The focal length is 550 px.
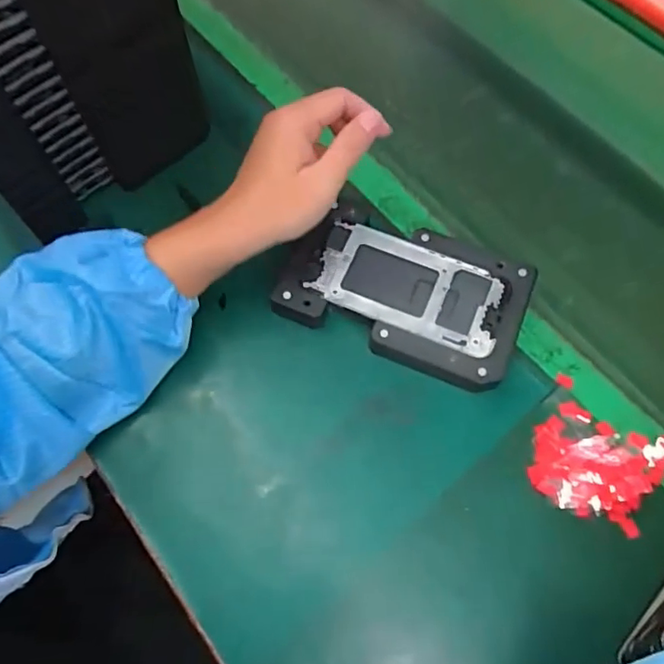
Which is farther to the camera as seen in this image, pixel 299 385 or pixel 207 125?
pixel 207 125

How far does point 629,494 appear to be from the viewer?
37.8cm

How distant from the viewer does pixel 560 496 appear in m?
0.392

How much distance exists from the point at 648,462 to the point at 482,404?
11.9 cm

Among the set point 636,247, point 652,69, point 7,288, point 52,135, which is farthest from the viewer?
point 652,69

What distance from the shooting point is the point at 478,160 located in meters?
0.543

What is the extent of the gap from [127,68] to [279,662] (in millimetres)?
442

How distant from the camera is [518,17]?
64.6 cm

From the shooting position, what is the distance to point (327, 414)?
429mm

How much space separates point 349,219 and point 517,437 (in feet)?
0.718

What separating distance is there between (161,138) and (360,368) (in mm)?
272

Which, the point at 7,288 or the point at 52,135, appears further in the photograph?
the point at 52,135

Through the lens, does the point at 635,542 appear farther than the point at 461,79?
No

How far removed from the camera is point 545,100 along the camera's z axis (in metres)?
0.556

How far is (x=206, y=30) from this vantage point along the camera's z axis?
1.891ft

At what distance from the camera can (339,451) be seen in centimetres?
41.7

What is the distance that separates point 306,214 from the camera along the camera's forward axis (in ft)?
1.236

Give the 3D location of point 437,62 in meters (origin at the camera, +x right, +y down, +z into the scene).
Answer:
(0.117, -0.298, 0.605)

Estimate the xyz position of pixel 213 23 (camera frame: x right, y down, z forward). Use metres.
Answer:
(-0.125, -0.324, 0.576)

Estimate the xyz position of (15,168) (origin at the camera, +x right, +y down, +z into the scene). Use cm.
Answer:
(-22.0, -11.4, 38.1)

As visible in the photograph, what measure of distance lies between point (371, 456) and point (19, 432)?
0.243m

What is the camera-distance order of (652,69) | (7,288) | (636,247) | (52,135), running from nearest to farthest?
(7,288)
(52,135)
(636,247)
(652,69)

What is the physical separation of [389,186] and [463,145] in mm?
104
